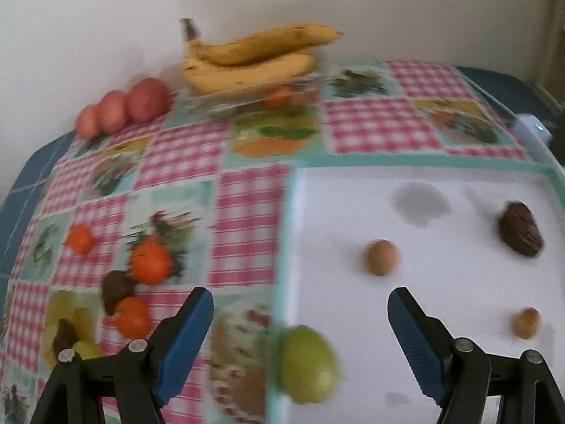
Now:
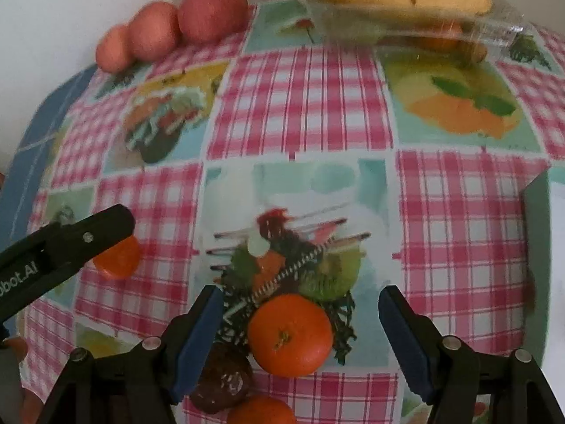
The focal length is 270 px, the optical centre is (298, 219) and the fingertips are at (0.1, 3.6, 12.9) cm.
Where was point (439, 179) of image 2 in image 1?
[241, 184]
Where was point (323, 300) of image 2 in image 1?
[173, 252]
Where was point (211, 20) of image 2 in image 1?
[145, 107]
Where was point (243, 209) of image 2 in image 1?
[145, 213]
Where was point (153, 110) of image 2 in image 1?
[109, 166]
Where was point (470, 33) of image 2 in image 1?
[296, 88]
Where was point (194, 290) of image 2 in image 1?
[118, 255]
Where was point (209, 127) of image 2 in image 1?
[136, 173]
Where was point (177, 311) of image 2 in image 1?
[108, 268]
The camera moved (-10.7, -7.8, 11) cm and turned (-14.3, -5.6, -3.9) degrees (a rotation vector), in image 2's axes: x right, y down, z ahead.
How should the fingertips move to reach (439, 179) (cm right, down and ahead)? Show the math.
Same point in image 1: (241, 184)
Lens distortion: too large to triangulate
Estimated depth ≈ 13.8 cm
Right of the camera ≈ 8.1 cm
Down from the camera ≈ -2.3 cm
Offset = (right, down, depth) - fingertips = (8.1, -2.3, 13.8) - (0.1, 3.6, 12.9) = (8.0, -5.9, 0.9) cm
Between the fingers? no
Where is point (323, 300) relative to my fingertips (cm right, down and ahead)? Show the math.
Same point in image 1: (173, 252)
Lens distortion: small
Without the rotation = (173, 252) rotated by (14.3, 5.6, 3.9) degrees = (204, 177)
Parallax in y = 177 - 300 = -123 px
Pixels from centre = 177 - 219 = -42 px
Depth = (focal length * move down - pixels from centre * move ahead) / parallax = (270 * (-7.8) - (-42) * 11) / (-123) = (-2106 - (-462)) / (-123) = -1644 / (-123) = 13.4 cm
Right of the camera ≈ 1.3 cm
Down from the camera ≈ 4.2 cm
Offset = (right, down, depth) - fingertips = (1.3, 4.2, 13.4) - (0.1, 3.6, 12.9) = (1.2, 0.6, 0.5) cm
Between the fingers? yes
